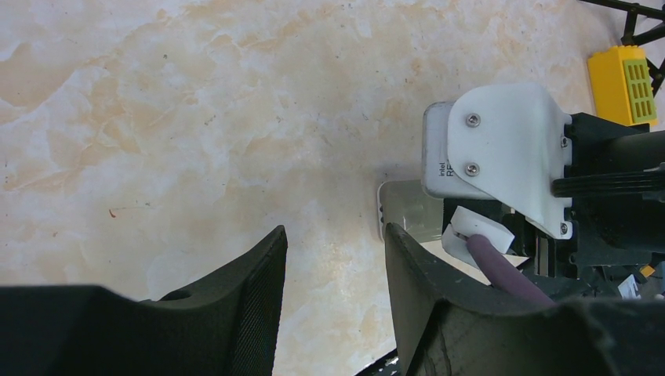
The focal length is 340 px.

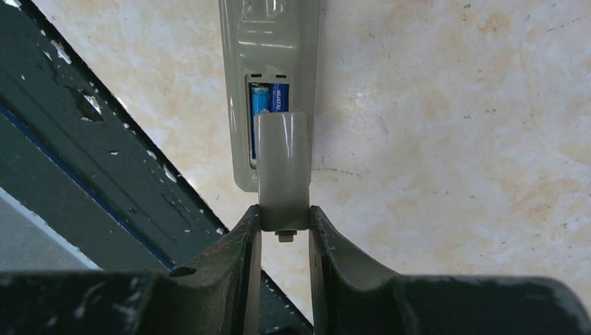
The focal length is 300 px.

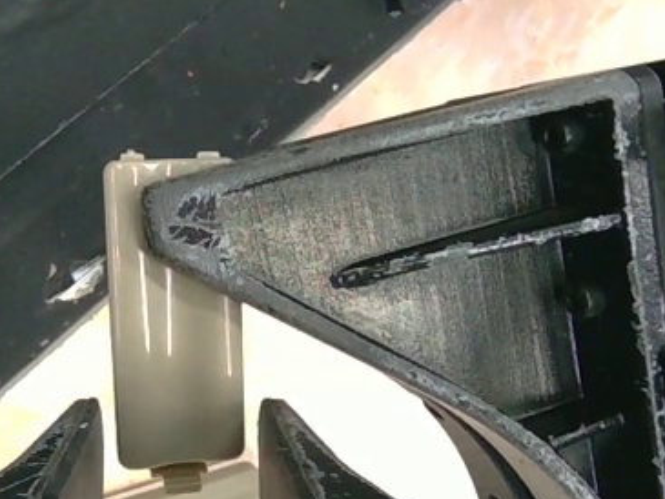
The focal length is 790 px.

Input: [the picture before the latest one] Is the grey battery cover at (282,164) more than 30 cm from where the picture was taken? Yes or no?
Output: no
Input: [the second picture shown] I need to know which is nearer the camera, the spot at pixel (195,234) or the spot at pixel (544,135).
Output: the spot at pixel (544,135)
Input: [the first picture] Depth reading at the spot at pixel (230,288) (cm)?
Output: 7.9 cm
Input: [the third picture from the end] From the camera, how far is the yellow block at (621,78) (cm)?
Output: 38.3 cm
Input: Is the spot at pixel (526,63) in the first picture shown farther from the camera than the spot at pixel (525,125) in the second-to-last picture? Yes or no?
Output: yes
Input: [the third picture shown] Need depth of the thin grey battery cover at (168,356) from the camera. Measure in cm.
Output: 13.4 cm
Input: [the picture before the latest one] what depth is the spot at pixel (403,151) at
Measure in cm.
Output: 19.3 cm
